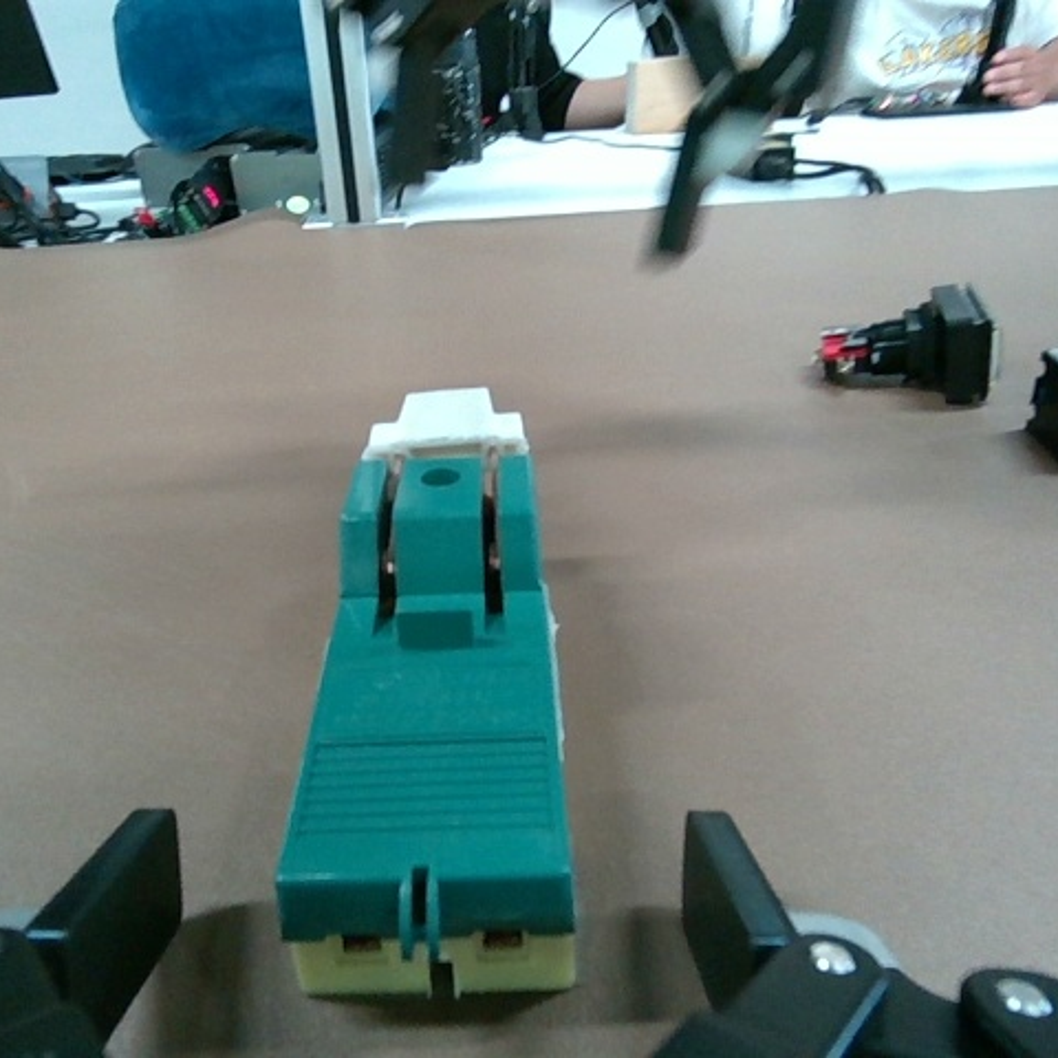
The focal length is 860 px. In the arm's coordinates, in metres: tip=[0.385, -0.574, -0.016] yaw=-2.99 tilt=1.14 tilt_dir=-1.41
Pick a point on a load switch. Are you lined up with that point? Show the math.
Load switch: pixel (433, 728)
Where the gripper would land, going straight down: (429, 861)
Gap right in the picture ≈ 0.004 m
Gap up in the picture ≈ -0.003 m
Picture right, in the arm's axes = (cos(yaw), sin(yaw)) = (cos(-2.99), sin(-2.99)) = (-0.989, -0.151)
Picture up, in the arm's axes = (-sin(yaw), cos(yaw)) = (0.151, -0.989)
Move = gap right * picture right + gap up * picture up = 0.004 * (-0.989, -0.151) + (-0.003) * (0.151, -0.989) = (-0.004, 0.002) m
Goal = tip + move = (0.385, -0.574) + (-0.004, 0.002) = (0.381, -0.572) m
Distance to move = sqrt((-0.004)^2 + 0.002^2) = 0.004 m
Lined up (within 0.02 m)? 0.004 < 0.02, so yes
